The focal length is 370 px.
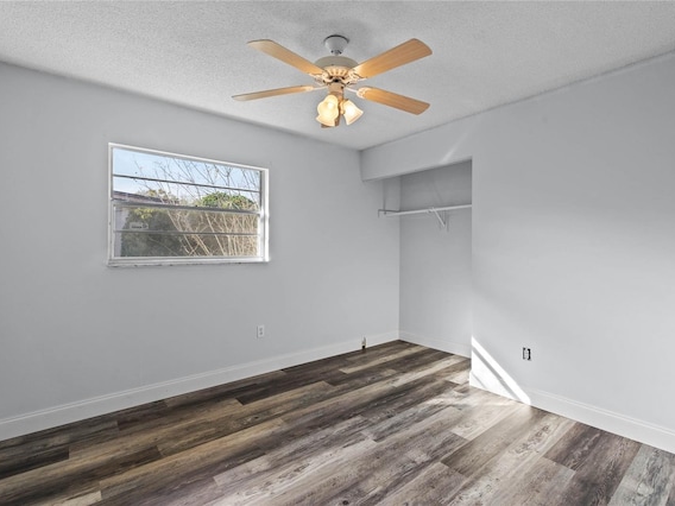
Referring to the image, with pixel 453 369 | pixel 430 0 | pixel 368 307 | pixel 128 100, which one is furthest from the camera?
pixel 368 307

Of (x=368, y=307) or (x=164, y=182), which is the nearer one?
(x=164, y=182)

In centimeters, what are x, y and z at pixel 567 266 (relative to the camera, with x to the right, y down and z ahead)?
(177, 11, 277)

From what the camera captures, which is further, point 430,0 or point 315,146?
point 315,146

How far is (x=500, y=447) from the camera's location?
2.36 metres

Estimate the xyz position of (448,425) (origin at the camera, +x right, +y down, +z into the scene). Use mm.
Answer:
(812, 1261, 2648)

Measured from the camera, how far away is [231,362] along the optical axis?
11.7 ft

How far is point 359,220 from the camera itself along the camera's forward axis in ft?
15.2

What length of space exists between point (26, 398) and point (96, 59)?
236cm

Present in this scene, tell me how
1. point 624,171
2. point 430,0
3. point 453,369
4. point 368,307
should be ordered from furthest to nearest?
1. point 368,307
2. point 453,369
3. point 624,171
4. point 430,0

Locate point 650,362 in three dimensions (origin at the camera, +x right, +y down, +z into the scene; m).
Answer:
(2.09, 0.73, 2.39)

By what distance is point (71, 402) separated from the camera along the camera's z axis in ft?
9.10

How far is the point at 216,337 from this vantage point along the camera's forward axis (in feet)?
11.4

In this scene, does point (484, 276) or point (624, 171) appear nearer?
point (624, 171)

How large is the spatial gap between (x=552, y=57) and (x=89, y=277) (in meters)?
3.62

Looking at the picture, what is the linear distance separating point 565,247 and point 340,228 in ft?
7.86

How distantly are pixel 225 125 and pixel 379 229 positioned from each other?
2.28 m

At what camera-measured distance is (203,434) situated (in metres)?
2.59

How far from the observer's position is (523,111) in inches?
119

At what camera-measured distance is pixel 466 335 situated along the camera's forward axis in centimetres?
423

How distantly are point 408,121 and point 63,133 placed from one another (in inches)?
112

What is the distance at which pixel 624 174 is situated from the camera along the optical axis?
2494 millimetres

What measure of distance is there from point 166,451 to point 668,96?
3.95 meters
